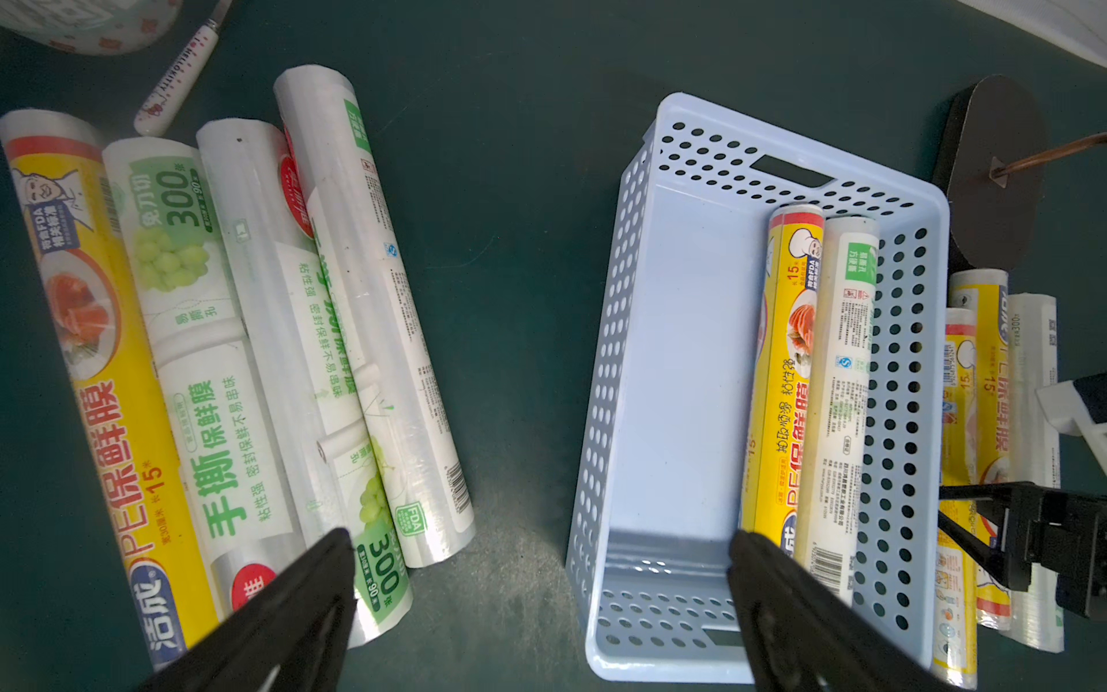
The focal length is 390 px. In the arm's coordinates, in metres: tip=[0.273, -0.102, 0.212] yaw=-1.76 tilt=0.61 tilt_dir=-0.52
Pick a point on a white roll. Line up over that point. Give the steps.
White roll: pixel (386, 347)
Spot straight below the gripper: (489, 440)
Gap right in the image ≈ -0.067 m
Gap up in the image ≈ 0.061 m
Image right, in the arm's axes = (cos(yaw), sin(yaw)) = (cos(-1.76), sin(-1.76)) = (-0.188, -0.982)
Image up, in the arm's axes = (-sin(yaw), cos(yaw)) = (0.982, -0.188)
Move = gap right × image right + gap up × image up = -0.067 × (-0.188, -0.982) + 0.061 × (0.982, -0.188) = (0.072, 0.054) m
Target = tip + move = (0.273, -0.102) + (0.072, 0.054) = (0.345, -0.048) m
Distance to move = √(0.072² + 0.054²) = 0.090 m
Already lined up (within 0.02 m)? 0.090 ≥ 0.02, so no
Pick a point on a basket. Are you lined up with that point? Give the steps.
Basket: pixel (720, 166)
Spot straight below the gripper: (489, 440)
Gap right in the image ≈ 0.173 m
Gap up in the image ≈ 0.195 m
Image right, in the arm's axes = (cos(yaw), sin(yaw)) = (cos(-1.76), sin(-1.76)) = (-0.188, -0.982)
Image up, in the arm's axes = (-sin(yaw), cos(yaw)) = (0.982, -0.188)
Move = gap right × image right + gap up × image up = 0.173 × (-0.188, -0.982) + 0.195 × (0.982, -0.188) = (0.159, -0.207) m
Target = tip + move = (0.273, -0.102) + (0.159, -0.207) = (0.432, -0.309) m
Distance to move = √(0.159² + (-0.207)²) = 0.261 m
Lined up (within 0.02 m)? 0.261 ≥ 0.02, so no
